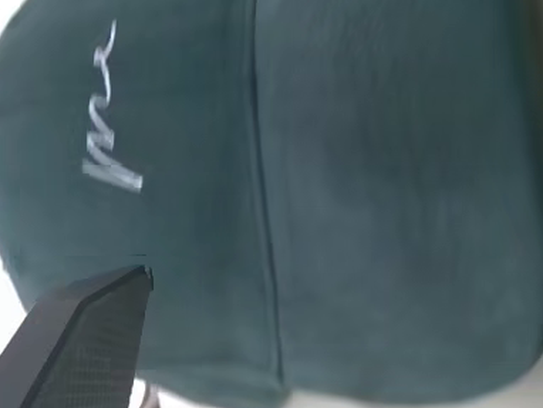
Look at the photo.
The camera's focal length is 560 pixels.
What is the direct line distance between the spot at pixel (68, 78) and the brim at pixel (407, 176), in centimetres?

About 10.6 centimetres, straight-line.

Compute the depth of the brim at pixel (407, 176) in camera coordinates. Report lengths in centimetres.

Close to 9.8 centimetres.

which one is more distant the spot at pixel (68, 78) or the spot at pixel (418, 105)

The spot at pixel (68, 78) is deeper.

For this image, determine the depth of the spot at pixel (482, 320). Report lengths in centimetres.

Looks like 9.6 centimetres.

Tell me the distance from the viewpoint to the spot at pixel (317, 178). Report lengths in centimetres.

It's about 11.6 centimetres away.

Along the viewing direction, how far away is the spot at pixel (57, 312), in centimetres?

7.4 centimetres.

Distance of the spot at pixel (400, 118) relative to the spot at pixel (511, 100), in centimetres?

About 1.8 centimetres apart.

